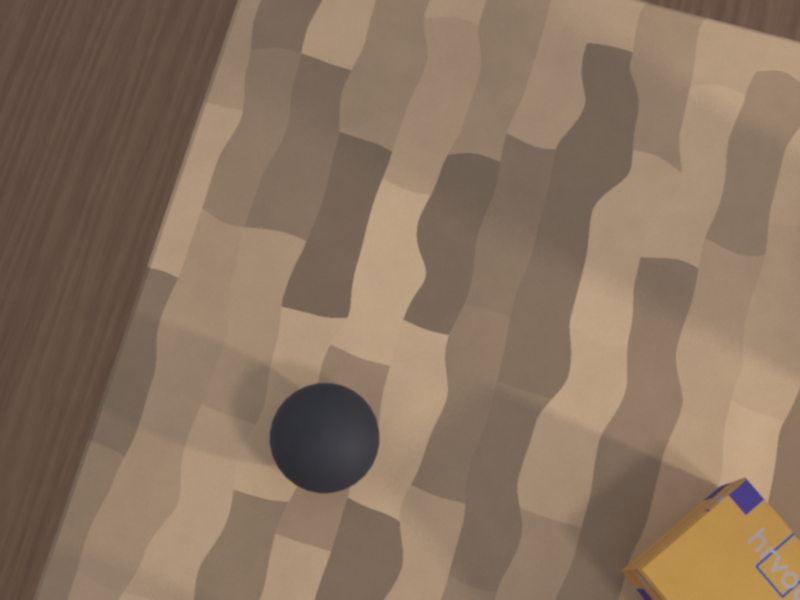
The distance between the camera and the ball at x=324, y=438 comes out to 44 cm.
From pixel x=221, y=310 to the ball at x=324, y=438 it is 8 cm.
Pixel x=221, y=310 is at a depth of 49 cm.
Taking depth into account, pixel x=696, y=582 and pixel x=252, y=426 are 17 cm apart.
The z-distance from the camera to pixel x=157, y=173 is 130 cm.
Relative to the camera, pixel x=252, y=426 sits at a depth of 48 cm.
